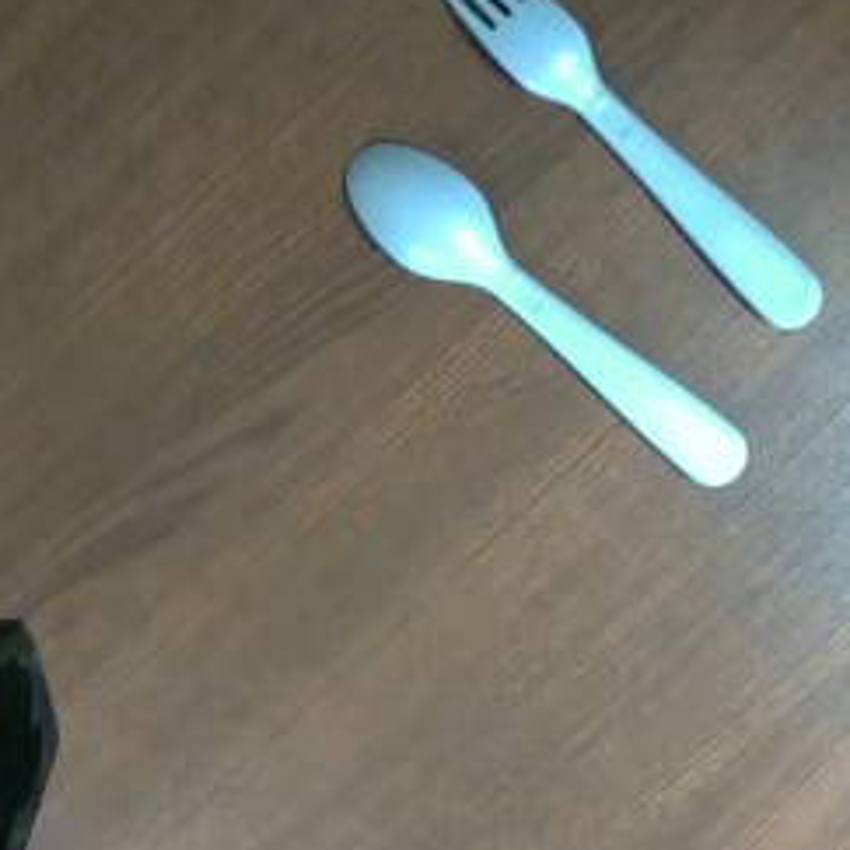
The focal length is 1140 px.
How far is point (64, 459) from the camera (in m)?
0.356
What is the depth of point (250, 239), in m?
0.356
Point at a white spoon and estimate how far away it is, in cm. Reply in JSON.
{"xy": [421, 208], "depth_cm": 35.3}
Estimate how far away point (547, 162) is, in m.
0.364
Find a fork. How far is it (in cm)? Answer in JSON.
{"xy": [508, 12], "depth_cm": 35.2}
